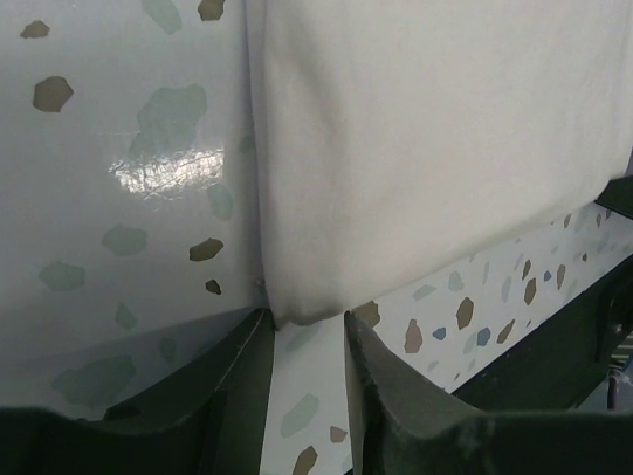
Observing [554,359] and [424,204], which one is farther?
[554,359]

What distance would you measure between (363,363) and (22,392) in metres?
0.084

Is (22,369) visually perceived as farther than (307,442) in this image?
No

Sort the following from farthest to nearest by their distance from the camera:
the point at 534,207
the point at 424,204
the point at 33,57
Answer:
1. the point at 534,207
2. the point at 424,204
3. the point at 33,57

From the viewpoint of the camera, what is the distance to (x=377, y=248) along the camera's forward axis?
15.0cm

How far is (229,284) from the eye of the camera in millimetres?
141

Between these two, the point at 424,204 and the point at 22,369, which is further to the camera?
the point at 424,204

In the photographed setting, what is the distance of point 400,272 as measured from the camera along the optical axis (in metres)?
0.162

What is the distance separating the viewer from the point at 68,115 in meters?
0.102

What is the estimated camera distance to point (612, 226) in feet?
1.116

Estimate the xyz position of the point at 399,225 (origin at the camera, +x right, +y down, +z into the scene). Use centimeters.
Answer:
(2.8, -0.4, 15.5)

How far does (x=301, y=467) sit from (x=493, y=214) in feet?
0.436

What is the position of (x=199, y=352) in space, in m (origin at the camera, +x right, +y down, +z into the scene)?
(-0.036, 0.035, 0.141)

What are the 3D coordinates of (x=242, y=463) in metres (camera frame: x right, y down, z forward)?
(-0.015, 0.048, 0.096)

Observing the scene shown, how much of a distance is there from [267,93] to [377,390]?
3.23 inches

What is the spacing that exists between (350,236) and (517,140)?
10.0 cm

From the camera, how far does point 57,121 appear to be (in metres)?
0.101

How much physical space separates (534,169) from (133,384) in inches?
7.26

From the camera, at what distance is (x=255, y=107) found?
12.8cm

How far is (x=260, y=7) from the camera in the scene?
121mm

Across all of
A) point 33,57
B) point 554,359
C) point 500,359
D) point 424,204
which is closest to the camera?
point 33,57

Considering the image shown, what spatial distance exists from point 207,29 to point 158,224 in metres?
0.051

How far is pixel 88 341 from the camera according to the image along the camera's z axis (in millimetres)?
119
